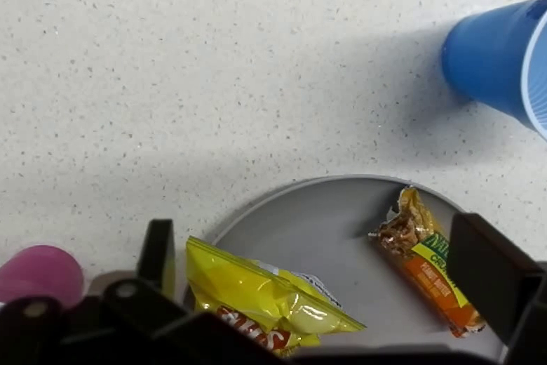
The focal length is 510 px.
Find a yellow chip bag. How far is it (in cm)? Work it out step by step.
Location: (275, 302)
Endpoints: (188, 280), (346, 332)
Apparent size = √((346 − 188)² + (332 − 280)²) = 166 px
True size ≈ 11.1 cm
Distance = focal length × true size / apparent size = 510 × 11.1 / 166 = 34.1 cm
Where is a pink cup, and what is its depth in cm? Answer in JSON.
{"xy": [41, 273], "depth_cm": 31.8}
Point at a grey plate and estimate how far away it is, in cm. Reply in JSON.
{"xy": [303, 231], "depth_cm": 38.3}
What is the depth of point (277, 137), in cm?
36.7
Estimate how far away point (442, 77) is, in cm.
36.6
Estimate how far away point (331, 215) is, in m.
0.38
